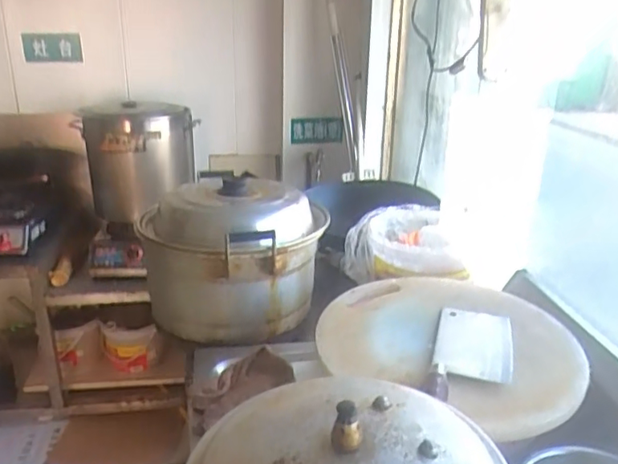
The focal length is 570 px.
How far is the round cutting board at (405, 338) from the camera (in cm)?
84.3
